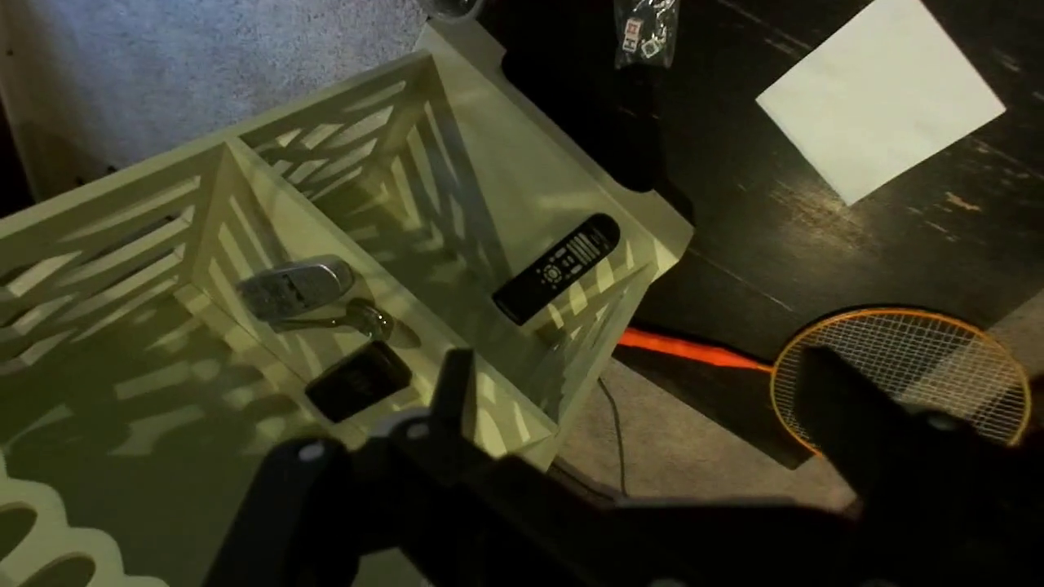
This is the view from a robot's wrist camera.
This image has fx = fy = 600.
<question>What does the remote measure across? Measure in m. Roughly is fine. Digits only.</question>
<answer>0.05</answer>
<question>what is distance of the orange racket to the camera
Measure in m. Roughly is fine. Digits only.</question>
<answer>0.78</answer>
<question>In this image, which is closer: the remote or the black phone?</question>
<answer>black phone</answer>
<question>How far from the black phone at (359, 380) is the silver spoon at (368, 319)? Measure in m. Roughly is fine. Digits only.</question>
<answer>0.08</answer>
